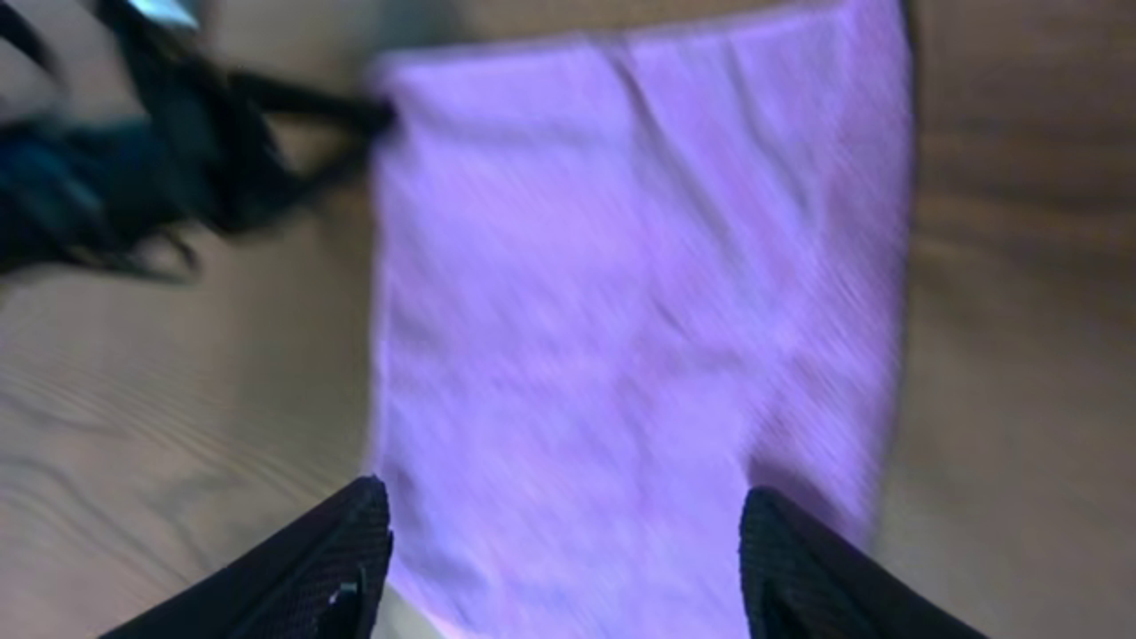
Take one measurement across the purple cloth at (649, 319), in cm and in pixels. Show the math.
Real span ≈ 26.7 cm
Endpoints: (378, 319), (900, 319)
Apparent span = 900 − 378 = 522 px
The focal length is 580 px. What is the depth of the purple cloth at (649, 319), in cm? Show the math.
Depth = focal length × real span ÷ apparent span = 580 × 26.7 ÷ 522 = 29.7 cm
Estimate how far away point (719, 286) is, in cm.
25.7
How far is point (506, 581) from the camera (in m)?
0.287
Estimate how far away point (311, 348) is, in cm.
36.4
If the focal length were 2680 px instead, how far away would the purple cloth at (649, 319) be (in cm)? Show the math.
Depth = focal length × real span ÷ apparent span = 2680 × 26.7 ÷ 522 = 137.1 cm
